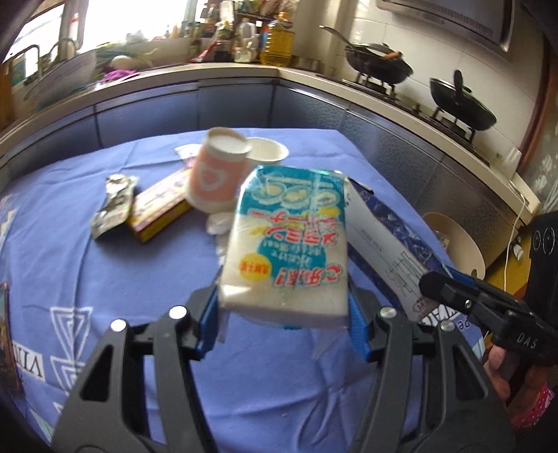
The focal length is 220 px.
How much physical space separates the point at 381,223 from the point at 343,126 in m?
0.678

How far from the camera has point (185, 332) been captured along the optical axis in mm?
66

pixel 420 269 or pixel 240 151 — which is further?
pixel 240 151

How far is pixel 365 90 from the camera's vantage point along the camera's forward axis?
666 mm

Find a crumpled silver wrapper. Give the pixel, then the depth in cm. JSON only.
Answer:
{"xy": [113, 206], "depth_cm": 20.7}

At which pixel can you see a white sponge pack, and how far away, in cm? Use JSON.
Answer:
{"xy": [289, 244], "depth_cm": 10.0}

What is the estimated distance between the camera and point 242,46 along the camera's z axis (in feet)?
2.704

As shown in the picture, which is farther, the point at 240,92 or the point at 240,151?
the point at 240,92

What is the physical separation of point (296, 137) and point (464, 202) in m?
0.550

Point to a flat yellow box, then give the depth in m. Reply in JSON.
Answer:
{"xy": [159, 206], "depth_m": 0.227}

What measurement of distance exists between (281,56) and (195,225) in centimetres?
112.5

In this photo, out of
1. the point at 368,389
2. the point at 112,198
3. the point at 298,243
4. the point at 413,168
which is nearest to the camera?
the point at 298,243

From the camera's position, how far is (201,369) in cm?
14.3

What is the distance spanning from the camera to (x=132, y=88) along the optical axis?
1.456 ft

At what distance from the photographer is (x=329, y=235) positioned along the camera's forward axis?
106mm

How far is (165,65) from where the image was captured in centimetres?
76.9

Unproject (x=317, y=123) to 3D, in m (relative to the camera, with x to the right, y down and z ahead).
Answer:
(0.140, -0.387, 0.790)

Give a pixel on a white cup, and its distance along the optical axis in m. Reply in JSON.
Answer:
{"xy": [267, 150], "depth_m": 0.289}

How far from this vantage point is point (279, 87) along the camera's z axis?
0.839 m

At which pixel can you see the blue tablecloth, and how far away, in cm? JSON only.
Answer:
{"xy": [105, 279], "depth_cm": 17.0}

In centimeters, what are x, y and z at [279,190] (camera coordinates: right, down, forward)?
(-0.1, -1.7, 12.1)

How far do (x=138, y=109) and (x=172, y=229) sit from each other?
56.7 cm
